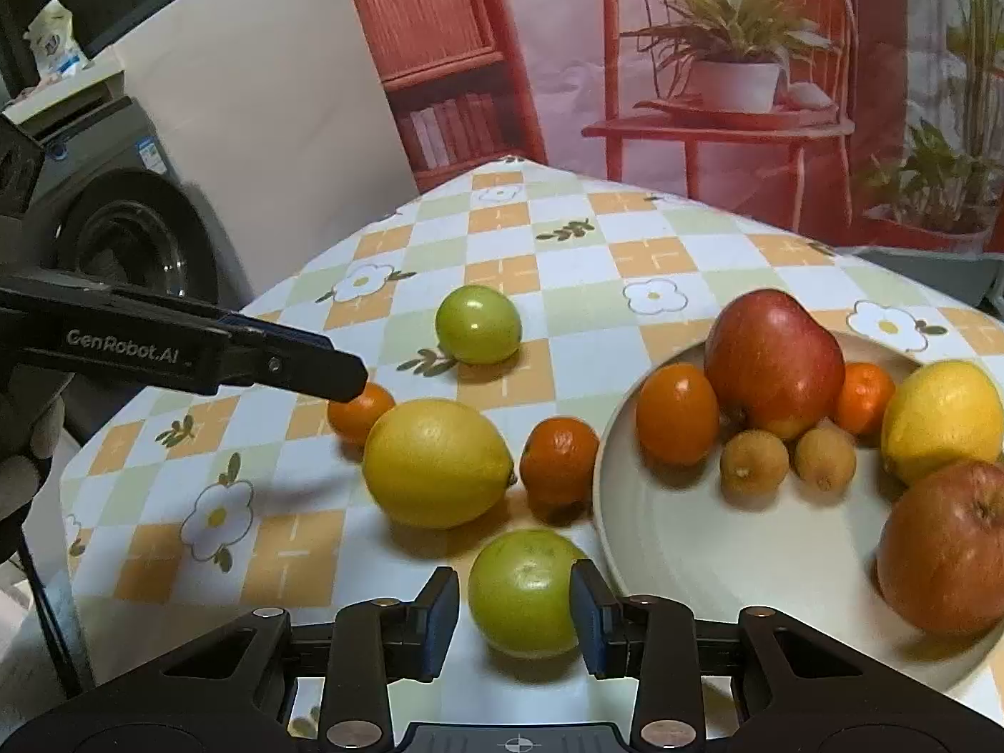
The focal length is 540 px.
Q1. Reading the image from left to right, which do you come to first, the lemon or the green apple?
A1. the green apple

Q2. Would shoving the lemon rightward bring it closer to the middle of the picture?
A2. no

